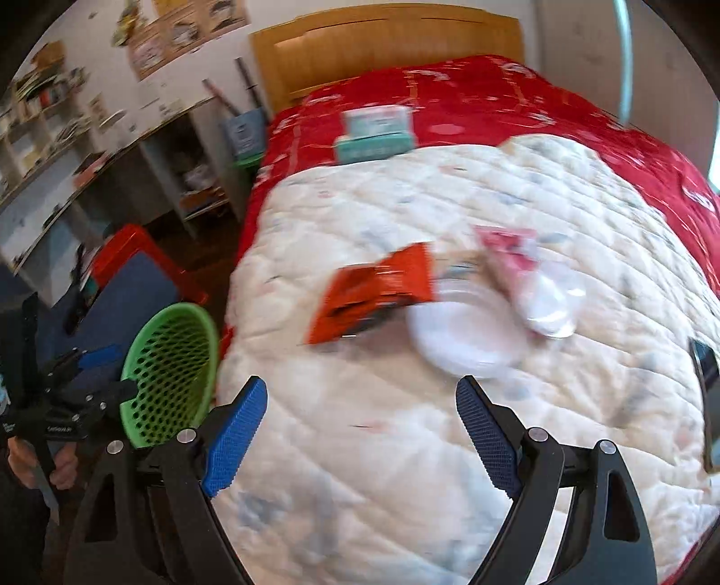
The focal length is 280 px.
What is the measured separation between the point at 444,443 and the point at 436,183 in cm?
35.0

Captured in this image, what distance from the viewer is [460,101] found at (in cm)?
80.7

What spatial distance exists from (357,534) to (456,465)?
0.077m

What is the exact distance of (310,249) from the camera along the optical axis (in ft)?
0.982

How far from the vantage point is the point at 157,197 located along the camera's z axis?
64.31 inches

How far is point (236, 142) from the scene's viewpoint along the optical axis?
53.09 inches

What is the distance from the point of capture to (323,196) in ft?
1.252

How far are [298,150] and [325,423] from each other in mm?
646

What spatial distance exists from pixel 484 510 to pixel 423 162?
0.476 m

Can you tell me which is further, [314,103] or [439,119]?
[314,103]

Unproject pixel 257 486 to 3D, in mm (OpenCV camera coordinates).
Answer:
(-77, 136, 166)

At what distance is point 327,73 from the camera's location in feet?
3.843

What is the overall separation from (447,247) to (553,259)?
0.126 m

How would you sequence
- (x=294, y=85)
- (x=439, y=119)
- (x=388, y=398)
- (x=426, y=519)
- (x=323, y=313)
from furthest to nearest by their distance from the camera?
(x=294, y=85), (x=439, y=119), (x=323, y=313), (x=388, y=398), (x=426, y=519)

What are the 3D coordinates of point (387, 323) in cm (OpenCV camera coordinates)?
(2.4, 1.4, 23.3)

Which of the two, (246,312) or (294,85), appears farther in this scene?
(294,85)

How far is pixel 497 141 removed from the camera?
48.6cm

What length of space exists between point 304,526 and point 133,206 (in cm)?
251.9

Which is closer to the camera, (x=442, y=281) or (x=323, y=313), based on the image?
(x=323, y=313)

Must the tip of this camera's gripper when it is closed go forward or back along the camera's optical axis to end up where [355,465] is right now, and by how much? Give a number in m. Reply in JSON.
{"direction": "forward", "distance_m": 0.030}

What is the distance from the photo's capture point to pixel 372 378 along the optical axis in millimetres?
202

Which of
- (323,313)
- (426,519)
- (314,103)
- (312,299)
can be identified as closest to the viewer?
(426,519)

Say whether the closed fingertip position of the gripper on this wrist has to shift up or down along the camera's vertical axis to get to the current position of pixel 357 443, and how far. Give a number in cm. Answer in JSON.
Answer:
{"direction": "down", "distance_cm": 5.4}

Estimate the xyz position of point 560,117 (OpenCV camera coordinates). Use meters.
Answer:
(0.794, -0.743, 0.675)

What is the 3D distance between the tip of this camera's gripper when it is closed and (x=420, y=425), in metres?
0.075

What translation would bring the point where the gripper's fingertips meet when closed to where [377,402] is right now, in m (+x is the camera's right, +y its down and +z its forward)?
(0.012, 0.032, 0.059)

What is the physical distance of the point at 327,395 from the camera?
197 millimetres
